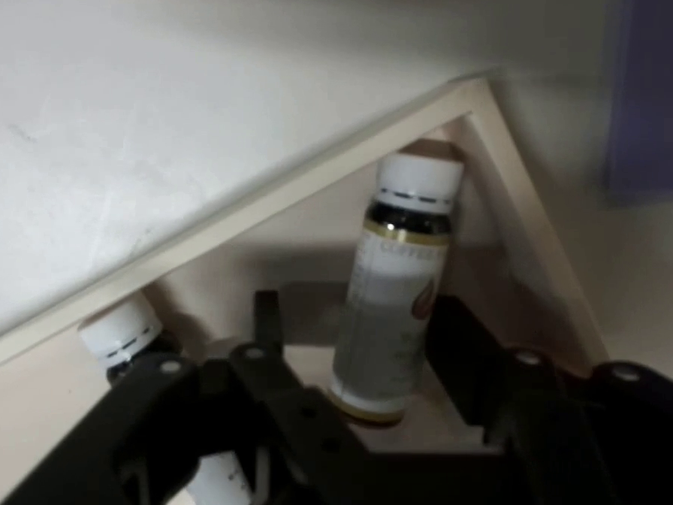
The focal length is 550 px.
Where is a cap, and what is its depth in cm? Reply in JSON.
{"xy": [120, 331], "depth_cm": 15.8}
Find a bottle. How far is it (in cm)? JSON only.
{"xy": [403, 244], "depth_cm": 14.5}
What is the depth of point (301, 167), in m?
0.159
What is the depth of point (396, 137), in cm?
13.7
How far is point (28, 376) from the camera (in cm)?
17.9
